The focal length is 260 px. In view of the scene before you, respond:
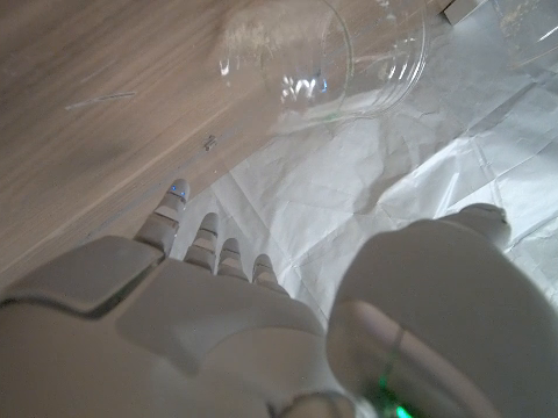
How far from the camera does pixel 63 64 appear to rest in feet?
0.34

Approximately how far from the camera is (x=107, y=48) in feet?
0.37

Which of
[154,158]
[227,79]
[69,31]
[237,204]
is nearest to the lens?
[69,31]

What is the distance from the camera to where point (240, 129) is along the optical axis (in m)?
0.37

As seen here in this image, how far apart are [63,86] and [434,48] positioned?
0.77 m

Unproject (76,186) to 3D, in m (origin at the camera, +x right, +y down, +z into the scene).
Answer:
(-0.161, -0.017, 0.191)

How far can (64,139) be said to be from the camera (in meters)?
0.14

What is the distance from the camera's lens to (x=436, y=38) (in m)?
0.65

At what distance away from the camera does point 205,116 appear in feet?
0.81

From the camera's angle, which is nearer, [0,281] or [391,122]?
[0,281]

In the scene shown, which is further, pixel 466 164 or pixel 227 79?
pixel 466 164

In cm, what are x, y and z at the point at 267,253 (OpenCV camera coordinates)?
(-2.8, 9.8, 60.2)

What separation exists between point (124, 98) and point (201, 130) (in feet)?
0.42

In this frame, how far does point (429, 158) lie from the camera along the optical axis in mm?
628

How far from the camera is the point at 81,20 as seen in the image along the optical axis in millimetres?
95

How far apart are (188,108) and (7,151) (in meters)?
0.12

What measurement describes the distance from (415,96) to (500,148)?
8.69 inches

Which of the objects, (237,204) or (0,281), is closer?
(0,281)

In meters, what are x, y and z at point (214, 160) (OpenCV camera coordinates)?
(-0.109, -0.074, 0.423)

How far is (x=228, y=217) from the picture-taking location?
0.60 metres

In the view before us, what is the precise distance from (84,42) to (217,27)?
76 millimetres

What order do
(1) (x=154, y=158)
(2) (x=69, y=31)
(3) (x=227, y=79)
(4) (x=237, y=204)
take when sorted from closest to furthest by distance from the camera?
(2) (x=69, y=31) → (3) (x=227, y=79) → (1) (x=154, y=158) → (4) (x=237, y=204)

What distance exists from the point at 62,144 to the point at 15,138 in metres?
0.03
